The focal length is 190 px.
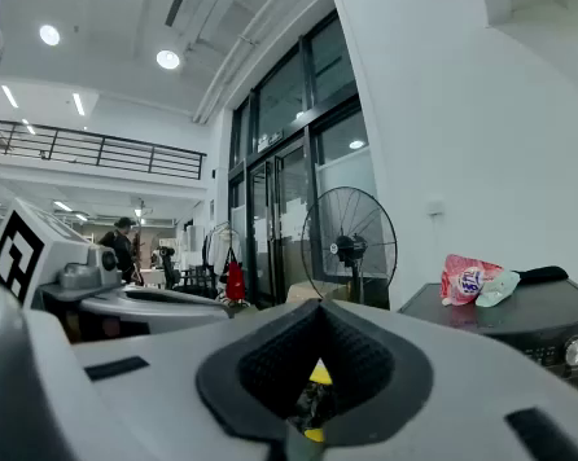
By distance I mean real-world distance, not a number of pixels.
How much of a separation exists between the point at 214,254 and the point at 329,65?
357.4 centimetres

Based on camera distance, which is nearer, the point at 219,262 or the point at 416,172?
the point at 416,172

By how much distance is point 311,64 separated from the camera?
8.246 feet

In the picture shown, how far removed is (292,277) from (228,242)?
55.18 inches

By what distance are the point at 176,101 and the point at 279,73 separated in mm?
3201

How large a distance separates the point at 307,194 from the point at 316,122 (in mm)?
953

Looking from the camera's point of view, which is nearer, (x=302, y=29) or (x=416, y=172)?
(x=416, y=172)

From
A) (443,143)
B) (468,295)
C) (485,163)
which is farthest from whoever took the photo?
(443,143)

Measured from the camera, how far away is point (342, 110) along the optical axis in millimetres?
1980

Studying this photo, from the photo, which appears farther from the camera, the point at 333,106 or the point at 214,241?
the point at 214,241

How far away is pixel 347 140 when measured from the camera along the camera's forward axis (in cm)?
201.0

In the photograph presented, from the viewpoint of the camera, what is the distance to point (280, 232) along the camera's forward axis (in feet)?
9.678

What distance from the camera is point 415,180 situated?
3.557 feet

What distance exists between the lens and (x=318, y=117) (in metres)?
2.147

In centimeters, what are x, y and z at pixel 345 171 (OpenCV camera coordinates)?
(60.9, -64.3, 200.0)

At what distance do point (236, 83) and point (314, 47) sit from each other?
207.9cm

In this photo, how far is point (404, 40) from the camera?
0.960 meters

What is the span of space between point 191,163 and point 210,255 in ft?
8.944

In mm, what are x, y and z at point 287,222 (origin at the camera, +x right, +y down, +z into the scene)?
(-30, -120, 2827)

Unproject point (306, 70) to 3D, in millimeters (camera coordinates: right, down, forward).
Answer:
(200, -2510, 2479)

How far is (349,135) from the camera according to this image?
6.532 feet

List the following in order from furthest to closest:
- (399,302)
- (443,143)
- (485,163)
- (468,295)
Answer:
(399,302), (443,143), (485,163), (468,295)

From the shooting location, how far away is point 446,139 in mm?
890
